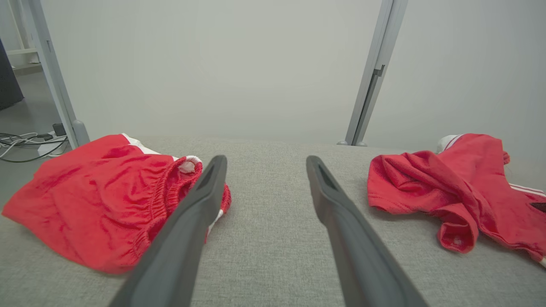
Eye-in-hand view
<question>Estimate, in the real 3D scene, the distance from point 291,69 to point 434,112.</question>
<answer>The distance of point 291,69 from point 434,112 is about 19.6 inches.</answer>
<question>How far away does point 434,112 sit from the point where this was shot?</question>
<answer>From the lens, point 434,112 is about 26.5 inches away.</answer>
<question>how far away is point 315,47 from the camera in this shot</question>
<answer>The distance between the lens and point 315,47 is 23.5 inches.</answer>
